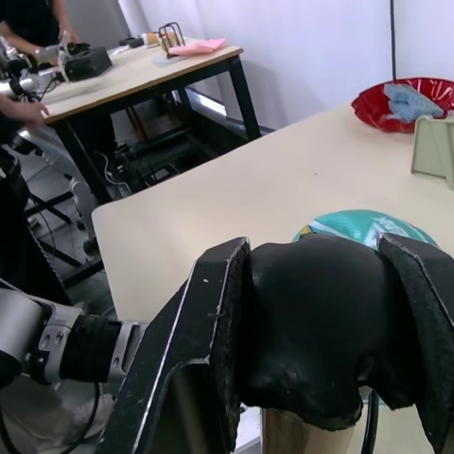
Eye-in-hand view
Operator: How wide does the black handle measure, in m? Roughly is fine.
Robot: A grasp on the black handle requires a jaw opening of about 0.03 m.
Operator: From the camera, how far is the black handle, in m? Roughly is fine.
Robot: The black handle appears at a camera distance of 0.07 m.
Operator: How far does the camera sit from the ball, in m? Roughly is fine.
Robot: The camera's distance to the ball comes out to 0.32 m.
